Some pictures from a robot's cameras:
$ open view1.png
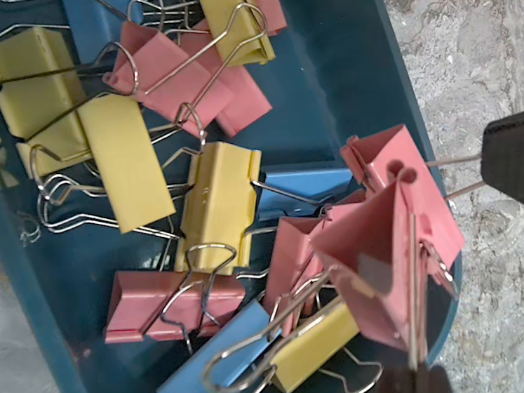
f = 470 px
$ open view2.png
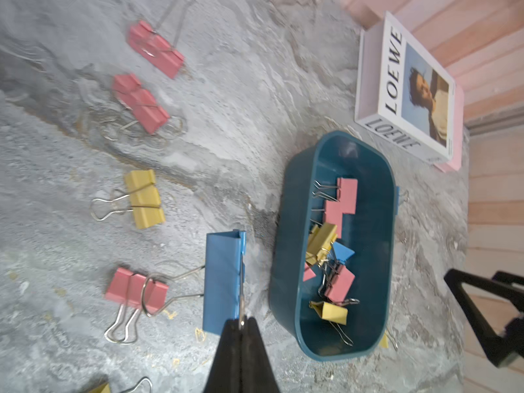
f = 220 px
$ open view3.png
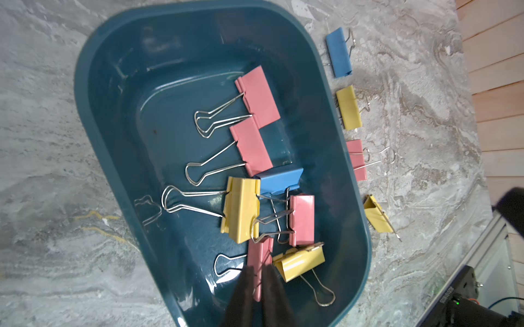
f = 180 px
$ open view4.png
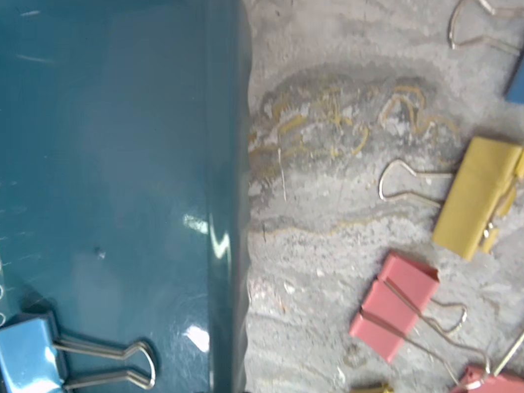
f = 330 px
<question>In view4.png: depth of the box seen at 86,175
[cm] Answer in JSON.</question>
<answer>{"result_cm": 14.8}</answer>
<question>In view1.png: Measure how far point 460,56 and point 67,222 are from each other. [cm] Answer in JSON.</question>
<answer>{"result_cm": 25.3}</answer>
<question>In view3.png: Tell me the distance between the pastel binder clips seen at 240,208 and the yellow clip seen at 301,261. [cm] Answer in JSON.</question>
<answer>{"result_cm": 8.8}</answer>
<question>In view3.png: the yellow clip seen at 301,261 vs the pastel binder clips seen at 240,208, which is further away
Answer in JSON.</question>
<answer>{"result": "yellow clip"}</answer>
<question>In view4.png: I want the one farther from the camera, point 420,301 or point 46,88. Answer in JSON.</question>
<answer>{"result": "point 420,301"}</answer>
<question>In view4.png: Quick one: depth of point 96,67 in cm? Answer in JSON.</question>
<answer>{"result_cm": 14.0}</answer>
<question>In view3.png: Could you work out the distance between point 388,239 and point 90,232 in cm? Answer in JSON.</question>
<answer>{"result_cm": 36.7}</answer>
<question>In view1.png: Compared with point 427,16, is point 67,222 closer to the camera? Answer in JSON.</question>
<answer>{"result": true}</answer>
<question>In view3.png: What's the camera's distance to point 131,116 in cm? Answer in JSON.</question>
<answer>{"result_cm": 14.3}</answer>
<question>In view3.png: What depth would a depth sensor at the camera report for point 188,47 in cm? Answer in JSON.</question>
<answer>{"result_cm": 13.2}</answer>
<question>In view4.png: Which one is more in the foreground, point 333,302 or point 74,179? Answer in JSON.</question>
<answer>{"result": "point 74,179"}</answer>
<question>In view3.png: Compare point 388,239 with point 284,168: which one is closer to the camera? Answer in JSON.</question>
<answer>{"result": "point 284,168"}</answer>
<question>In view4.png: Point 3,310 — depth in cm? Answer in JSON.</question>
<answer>{"result_cm": 16.5}</answer>
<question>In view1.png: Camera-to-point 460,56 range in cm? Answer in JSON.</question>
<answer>{"result_cm": 31.5}</answer>
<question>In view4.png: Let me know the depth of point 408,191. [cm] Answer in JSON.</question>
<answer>{"result_cm": 18.0}</answer>
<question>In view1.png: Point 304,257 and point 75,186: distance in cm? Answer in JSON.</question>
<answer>{"result_cm": 9.9}</answer>
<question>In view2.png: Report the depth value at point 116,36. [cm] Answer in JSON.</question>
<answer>{"result_cm": 20.2}</answer>
